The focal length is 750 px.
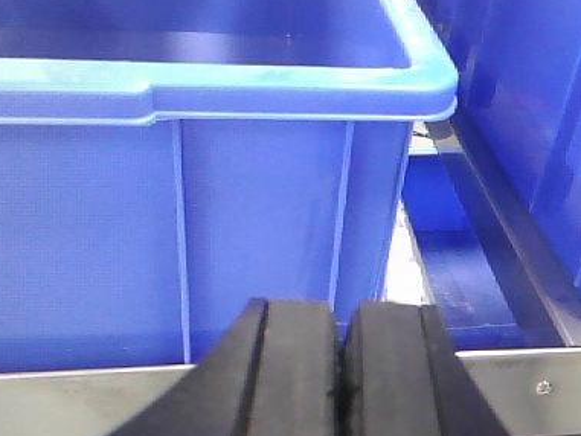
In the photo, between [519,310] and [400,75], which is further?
[519,310]

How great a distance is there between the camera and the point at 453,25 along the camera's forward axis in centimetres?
59.3

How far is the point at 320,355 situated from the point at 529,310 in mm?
328

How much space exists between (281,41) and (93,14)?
0.178 metres

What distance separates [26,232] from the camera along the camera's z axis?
0.302 meters

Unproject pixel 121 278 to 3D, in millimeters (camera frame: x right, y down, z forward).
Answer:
(-72, 25, 323)

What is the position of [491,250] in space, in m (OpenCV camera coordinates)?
(0.123, 0.020, 0.454)

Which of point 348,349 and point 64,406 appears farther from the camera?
point 64,406

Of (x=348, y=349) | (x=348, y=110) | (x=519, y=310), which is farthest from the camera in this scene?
(x=519, y=310)

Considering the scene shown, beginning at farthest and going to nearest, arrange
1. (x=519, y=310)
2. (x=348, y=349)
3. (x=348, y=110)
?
(x=519, y=310) → (x=348, y=110) → (x=348, y=349)

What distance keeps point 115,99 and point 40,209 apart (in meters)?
0.062

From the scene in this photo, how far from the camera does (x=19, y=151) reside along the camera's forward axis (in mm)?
276

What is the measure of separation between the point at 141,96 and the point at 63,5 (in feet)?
1.598

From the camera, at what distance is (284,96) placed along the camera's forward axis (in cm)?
27.3

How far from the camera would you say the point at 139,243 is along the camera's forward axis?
12.27 inches

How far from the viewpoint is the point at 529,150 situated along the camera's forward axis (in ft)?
1.518

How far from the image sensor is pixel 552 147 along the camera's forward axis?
418 mm

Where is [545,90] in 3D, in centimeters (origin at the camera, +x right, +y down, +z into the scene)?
(15.0, -7.5, 43.5)

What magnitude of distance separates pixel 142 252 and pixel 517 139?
10.79 inches

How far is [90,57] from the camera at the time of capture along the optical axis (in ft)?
2.174

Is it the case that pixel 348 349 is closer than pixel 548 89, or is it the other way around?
pixel 348 349

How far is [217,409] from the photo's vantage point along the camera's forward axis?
8.7 cm

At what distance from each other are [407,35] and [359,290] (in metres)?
0.118
